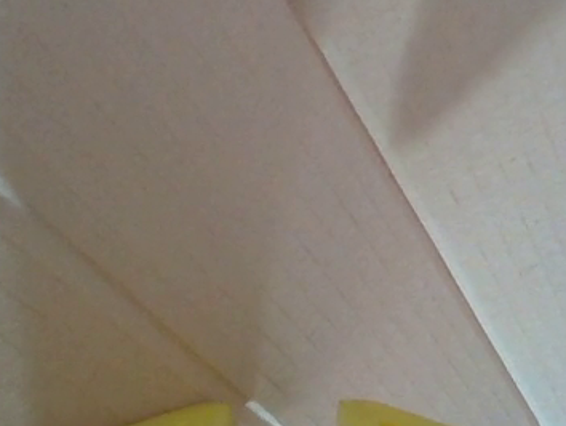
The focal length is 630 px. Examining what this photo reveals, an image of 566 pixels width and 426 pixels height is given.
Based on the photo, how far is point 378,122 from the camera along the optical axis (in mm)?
88

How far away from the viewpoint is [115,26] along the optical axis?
0.063m

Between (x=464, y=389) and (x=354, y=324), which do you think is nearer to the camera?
(x=354, y=324)

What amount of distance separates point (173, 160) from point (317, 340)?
1.54 inches

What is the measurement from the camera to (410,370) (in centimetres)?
11.3

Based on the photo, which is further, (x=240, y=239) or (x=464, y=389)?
(x=464, y=389)

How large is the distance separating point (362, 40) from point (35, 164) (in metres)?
0.043

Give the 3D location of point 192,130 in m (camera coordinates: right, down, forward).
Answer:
(-0.010, -0.010, 0.072)

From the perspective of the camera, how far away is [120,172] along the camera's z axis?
6.9 cm

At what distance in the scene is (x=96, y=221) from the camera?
0.070 m

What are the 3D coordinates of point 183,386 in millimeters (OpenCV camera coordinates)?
(-13, 23, 85)

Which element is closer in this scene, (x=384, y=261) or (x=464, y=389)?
(x=384, y=261)

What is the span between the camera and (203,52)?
7.0 cm

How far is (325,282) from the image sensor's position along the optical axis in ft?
0.305

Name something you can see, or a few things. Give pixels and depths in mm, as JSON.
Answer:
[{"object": "card", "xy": [171, 128], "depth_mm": 71}]

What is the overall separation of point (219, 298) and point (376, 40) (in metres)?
0.039

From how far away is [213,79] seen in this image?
0.234ft
